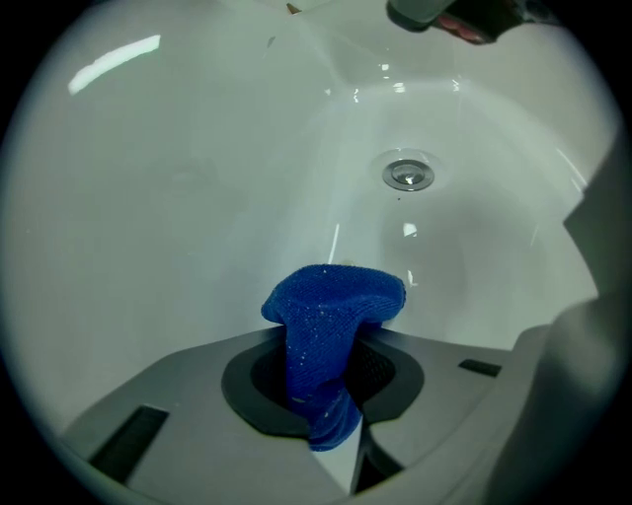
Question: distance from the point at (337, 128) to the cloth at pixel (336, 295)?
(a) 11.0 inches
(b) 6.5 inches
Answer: (a)

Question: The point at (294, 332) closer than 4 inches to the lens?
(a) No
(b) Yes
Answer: (b)

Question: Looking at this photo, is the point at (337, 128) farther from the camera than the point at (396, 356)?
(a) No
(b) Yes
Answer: (b)

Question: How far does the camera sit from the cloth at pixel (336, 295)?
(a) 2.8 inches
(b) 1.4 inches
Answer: (a)

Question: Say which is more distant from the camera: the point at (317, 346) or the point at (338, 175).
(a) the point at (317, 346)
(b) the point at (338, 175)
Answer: (b)

